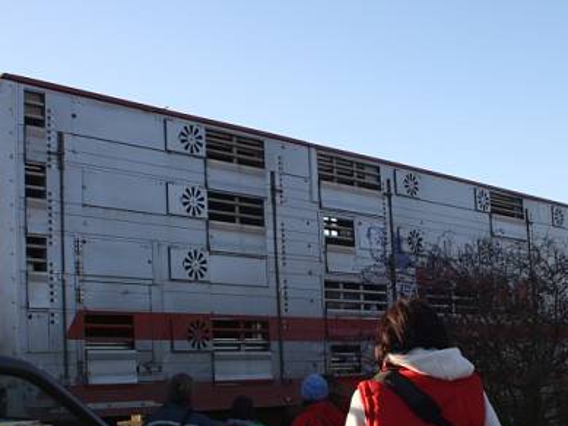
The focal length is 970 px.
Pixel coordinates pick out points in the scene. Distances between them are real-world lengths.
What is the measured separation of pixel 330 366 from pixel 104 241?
305 cm

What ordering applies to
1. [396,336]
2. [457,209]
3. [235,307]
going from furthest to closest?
1. [457,209]
2. [235,307]
3. [396,336]

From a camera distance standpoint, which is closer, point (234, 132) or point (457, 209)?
point (234, 132)

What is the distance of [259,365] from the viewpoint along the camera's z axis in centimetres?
929

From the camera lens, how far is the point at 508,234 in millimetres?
13004

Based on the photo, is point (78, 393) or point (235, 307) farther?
point (235, 307)

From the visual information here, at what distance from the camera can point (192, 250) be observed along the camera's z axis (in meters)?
8.96

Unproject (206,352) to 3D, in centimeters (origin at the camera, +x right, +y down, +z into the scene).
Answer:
(-70, 127, 882)

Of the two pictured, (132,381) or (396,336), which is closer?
(396,336)

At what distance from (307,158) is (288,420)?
2.78 meters

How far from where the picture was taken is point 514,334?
858 cm

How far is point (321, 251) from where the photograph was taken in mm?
10269

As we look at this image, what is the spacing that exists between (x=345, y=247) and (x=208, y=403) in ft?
8.75

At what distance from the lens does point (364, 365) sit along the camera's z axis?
402 inches

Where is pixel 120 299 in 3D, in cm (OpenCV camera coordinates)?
(-138, 74, 827)

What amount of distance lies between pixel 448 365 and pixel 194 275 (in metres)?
5.64

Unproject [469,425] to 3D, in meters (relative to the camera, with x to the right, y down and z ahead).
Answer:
(0.67, 0.77, 3.45)

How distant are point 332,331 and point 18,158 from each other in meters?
3.89

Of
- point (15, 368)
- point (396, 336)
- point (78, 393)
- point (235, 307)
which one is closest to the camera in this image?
point (396, 336)

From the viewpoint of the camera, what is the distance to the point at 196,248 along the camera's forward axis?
9.01m

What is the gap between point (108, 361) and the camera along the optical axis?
8.03m

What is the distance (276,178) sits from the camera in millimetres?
9980

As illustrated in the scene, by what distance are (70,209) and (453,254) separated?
513cm
